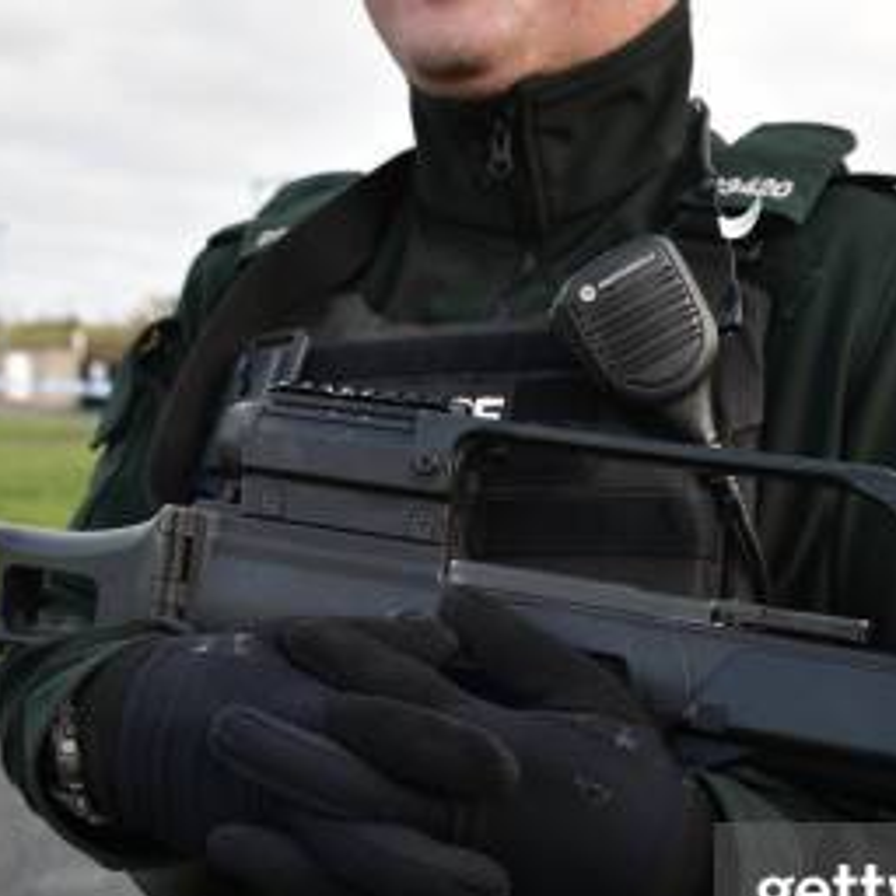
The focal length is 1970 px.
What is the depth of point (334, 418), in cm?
90.6
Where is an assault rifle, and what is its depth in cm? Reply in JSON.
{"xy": [680, 652], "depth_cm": 83.9}
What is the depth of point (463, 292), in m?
1.02
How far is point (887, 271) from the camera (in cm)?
89.5
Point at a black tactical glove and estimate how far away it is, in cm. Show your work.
Location: (474, 778)
Edge pixels: (218, 719), (708, 834)
Apparent span = sqrt((708 - 218)^2 + (834 - 719)^2) = 503 px
Actual span ≈ 19.6 cm
Depth = focal length * actual span / apparent span = 1970 * 19.6 / 503 = 76.8 cm
